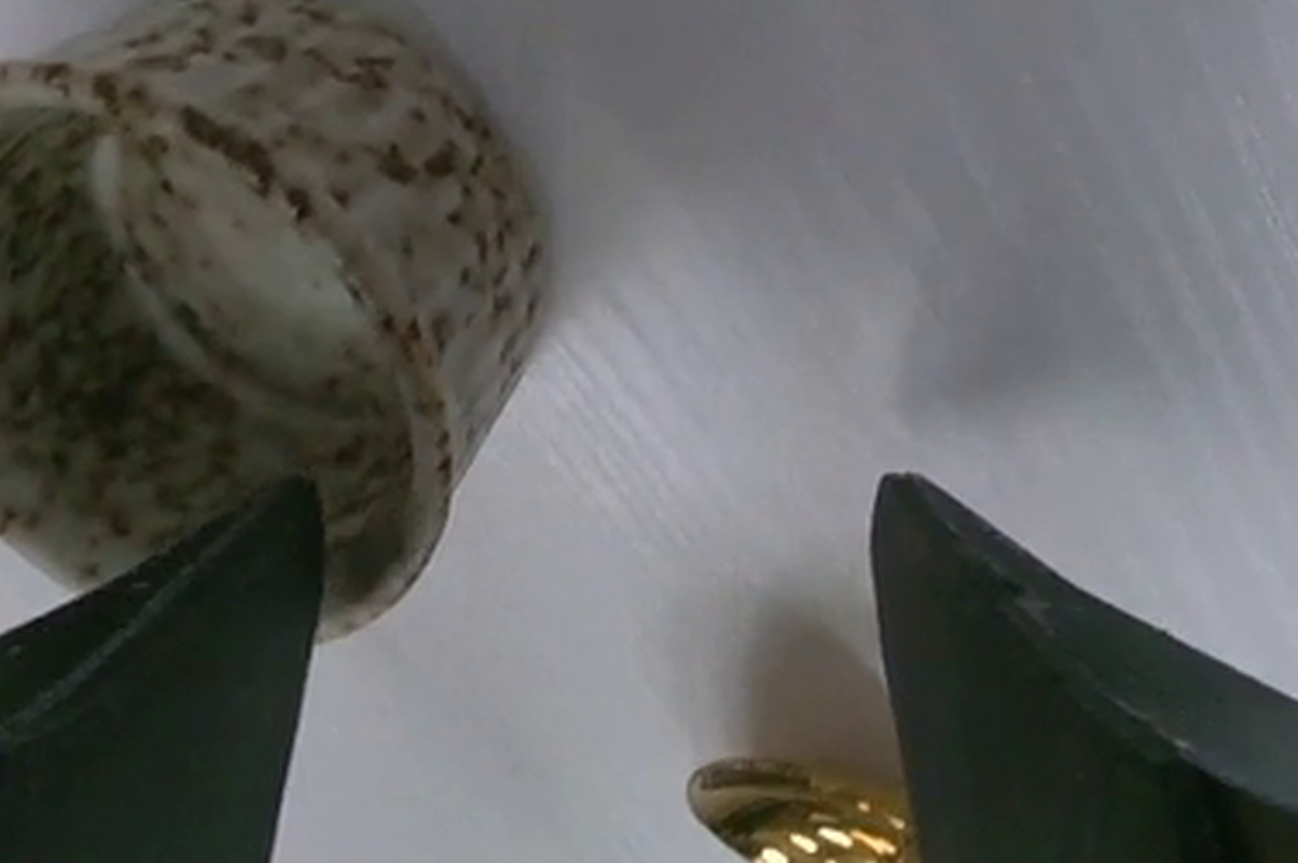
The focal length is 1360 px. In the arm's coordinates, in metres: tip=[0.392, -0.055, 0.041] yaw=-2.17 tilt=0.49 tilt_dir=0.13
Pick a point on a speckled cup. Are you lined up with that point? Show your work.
Speckled cup: at (181, 284)
Going straight down, the gripper lands at: (660, 384)
Error right in the picture ≈ -0.063 m
Error up in the picture ≈ 0.007 m
Picture right, in the arm's axes = (cos(yaw), sin(yaw)) = (cos(-2.17), sin(-2.17)) = (-0.564, -0.826)
Picture up, in the arm's axes = (-sin(yaw), cos(yaw)) = (0.826, -0.564)
Move = error right × picture right + error up × picture up = -0.063 × (-0.564, -0.826) + 0.007 × (0.826, -0.564) = (0.041, 0.048) m
New position = tip + move = (0.392, -0.055) + (0.041, 0.048) = (0.433, -0.007) m
Distance to move = √(0.041² + 0.048²) = 0.063 m
Lined up (within 0.02 m)? 0.063 ≥ 0.02, so no
